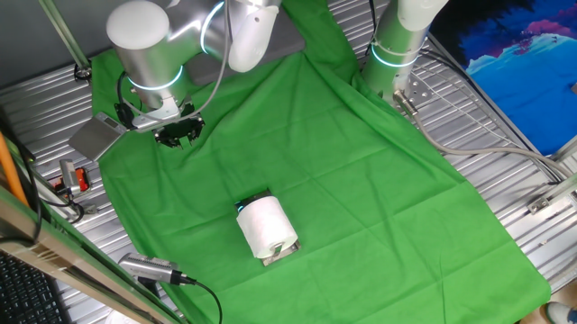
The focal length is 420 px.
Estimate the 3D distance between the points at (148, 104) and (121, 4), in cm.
22.2
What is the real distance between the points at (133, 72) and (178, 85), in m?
0.095
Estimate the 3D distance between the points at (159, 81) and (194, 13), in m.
0.133
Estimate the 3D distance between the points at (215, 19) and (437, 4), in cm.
51.4
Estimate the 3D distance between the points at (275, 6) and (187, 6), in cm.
14.3
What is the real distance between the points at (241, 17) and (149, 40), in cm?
15.0
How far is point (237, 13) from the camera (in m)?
0.676
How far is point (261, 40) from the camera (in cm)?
70.5
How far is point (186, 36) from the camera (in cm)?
68.6
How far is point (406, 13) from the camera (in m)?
0.922
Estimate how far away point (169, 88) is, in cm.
76.2
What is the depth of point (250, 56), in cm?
70.5
